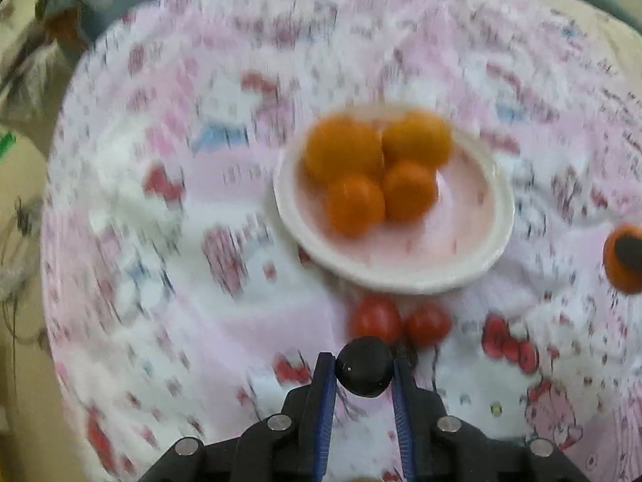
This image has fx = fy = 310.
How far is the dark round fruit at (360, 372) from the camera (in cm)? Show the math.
True size ≈ 2.3 cm
Edge pixels: (349, 391), (382, 341)
Size in pixels = √((382 − 349)² + (391 − 341)²) = 60 px
Depth = focal length × true size / size in pixels = 310 × 2.3 / 60 = 11.9 cm
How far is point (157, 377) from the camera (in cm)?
17.4
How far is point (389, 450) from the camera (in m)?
0.193
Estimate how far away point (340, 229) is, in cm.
24.3
